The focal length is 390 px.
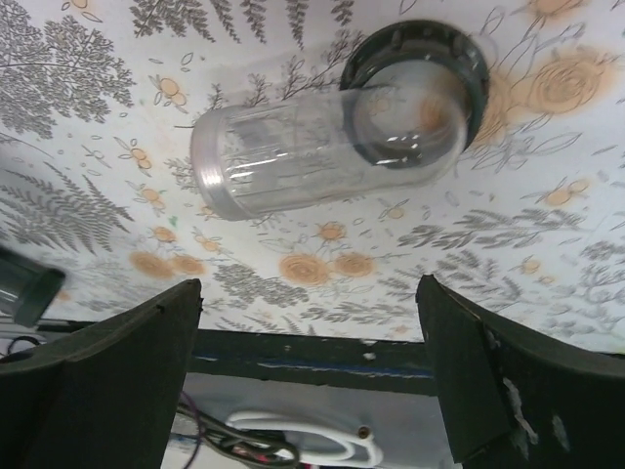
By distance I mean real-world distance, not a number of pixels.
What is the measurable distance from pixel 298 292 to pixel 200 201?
0.117 m

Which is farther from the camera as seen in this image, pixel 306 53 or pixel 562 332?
pixel 562 332

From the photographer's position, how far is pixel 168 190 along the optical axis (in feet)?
0.877

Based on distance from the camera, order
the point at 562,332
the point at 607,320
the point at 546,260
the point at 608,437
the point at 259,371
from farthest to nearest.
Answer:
the point at 259,371, the point at 562,332, the point at 607,320, the point at 546,260, the point at 608,437

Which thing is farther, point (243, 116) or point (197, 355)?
point (197, 355)

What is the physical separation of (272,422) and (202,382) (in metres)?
0.150

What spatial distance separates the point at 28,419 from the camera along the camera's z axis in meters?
0.060

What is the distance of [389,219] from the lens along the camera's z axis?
24.7 centimetres

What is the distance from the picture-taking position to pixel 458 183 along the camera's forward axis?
0.216 m

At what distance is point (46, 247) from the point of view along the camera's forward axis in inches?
14.26

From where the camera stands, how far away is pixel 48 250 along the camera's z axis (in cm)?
36.6

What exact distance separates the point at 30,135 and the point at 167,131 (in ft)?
0.343

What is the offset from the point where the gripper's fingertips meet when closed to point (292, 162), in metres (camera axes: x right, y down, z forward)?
(-0.008, -0.053, 0.019)

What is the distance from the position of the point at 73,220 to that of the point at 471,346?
1.081 feet

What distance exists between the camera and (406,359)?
39.2 cm

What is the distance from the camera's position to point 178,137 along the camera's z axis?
0.230 metres

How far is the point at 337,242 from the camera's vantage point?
275 millimetres

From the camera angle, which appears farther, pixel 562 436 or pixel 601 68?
pixel 601 68

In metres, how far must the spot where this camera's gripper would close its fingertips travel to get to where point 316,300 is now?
0.192

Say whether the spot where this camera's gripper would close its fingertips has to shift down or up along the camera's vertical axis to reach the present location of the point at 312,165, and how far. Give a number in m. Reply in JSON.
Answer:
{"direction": "up", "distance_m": 0.051}

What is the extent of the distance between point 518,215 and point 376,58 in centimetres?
13.0

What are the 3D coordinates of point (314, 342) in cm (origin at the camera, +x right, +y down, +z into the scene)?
(0.2, 10.9, 40.3)

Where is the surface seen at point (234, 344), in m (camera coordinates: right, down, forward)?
(-0.091, 0.123, 0.447)

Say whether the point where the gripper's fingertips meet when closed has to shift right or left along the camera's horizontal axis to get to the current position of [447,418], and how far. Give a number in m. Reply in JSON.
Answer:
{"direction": "right", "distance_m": 0.043}

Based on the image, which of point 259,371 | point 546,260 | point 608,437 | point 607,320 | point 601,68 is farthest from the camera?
point 259,371

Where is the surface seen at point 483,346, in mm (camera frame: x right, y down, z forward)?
(41, 26, 92)

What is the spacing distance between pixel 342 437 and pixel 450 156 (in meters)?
0.590
